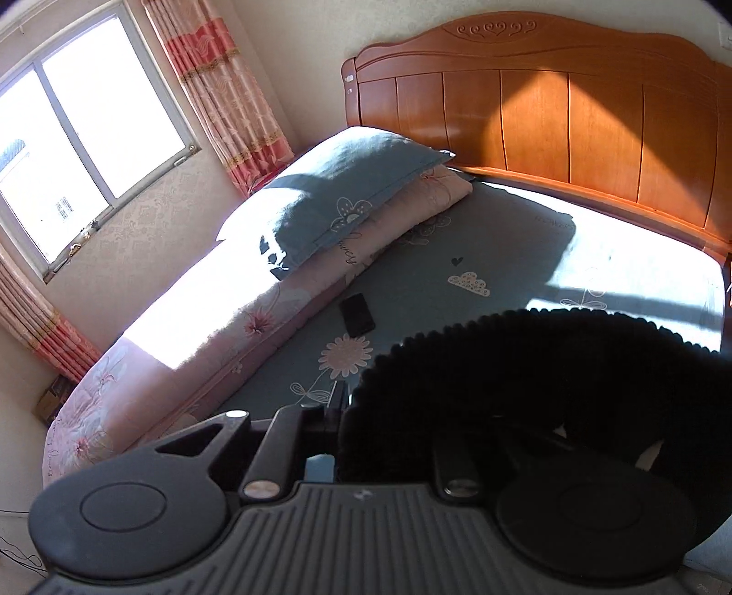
> Am I right that pixel (x=195, y=261) is closer to the camera than pixel (x=303, y=329), or not?
(a) Yes (b) No
(b)
> Which one is deeper in the image, pixel (x=132, y=381) or pixel (x=100, y=161)?
(a) pixel (x=132, y=381) (b) pixel (x=100, y=161)
(b)
> Camera distance of pixel (x=140, y=120)?
(a) 1.60m (b) 0.38m (c) 0.77m (d) 0.18m
(a)
> how far pixel (x=100, y=161) from pixel (x=195, y=261)
(a) 1.53m (b) 2.35m (c) 1.00m
(c)
> What's the z-distance of pixel (x=161, y=298) from the camera?
(a) 2.25m (b) 1.05m (c) 0.49m
(b)
> Tell me how far into the scene pixel (x=291, y=120) sits, measured from the camera.
(a) 2.09m (b) 3.51m (c) 1.25m (d) 5.87m
(a)
> What is the true 3D distance from pixel (x=291, y=120) to pixel (x=132, y=381)?
(a) 1.23m (b) 2.01m
(b)
